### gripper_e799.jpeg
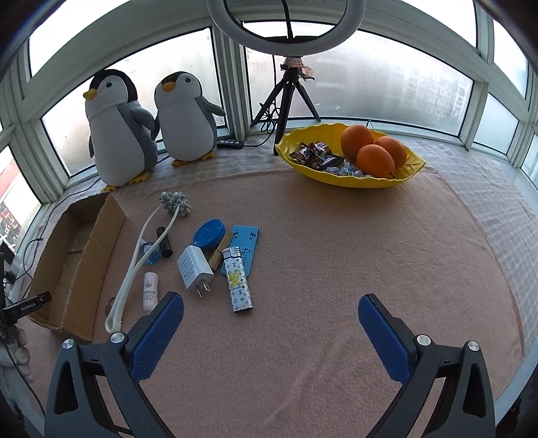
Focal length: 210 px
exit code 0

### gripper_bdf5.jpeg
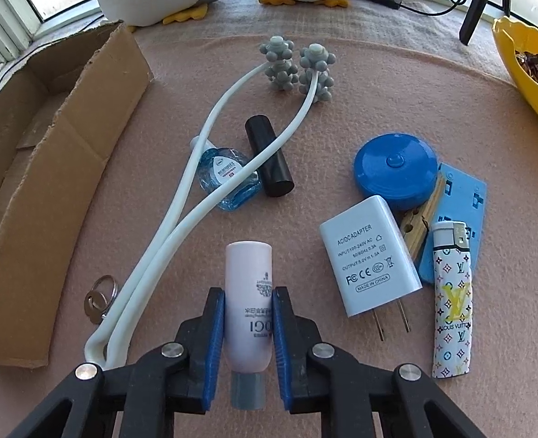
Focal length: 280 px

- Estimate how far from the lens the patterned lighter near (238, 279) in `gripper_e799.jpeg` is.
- 235 mm
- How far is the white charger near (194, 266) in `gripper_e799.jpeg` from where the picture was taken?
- 227 mm
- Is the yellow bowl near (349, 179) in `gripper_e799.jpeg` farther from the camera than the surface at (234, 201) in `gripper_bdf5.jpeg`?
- Yes
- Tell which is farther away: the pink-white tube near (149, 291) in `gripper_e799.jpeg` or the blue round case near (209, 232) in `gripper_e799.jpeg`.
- The blue round case
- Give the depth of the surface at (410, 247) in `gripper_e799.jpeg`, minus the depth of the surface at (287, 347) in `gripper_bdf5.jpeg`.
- 181 mm
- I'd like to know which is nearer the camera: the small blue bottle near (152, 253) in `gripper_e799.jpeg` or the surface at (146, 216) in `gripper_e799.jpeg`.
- The small blue bottle near (152, 253) in `gripper_e799.jpeg`
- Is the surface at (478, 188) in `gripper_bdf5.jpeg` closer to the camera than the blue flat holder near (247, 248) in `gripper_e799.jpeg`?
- Yes
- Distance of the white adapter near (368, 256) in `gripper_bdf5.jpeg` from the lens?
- 118 mm
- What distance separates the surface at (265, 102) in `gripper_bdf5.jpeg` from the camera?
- 193 mm
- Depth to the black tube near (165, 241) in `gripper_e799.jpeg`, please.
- 278 mm
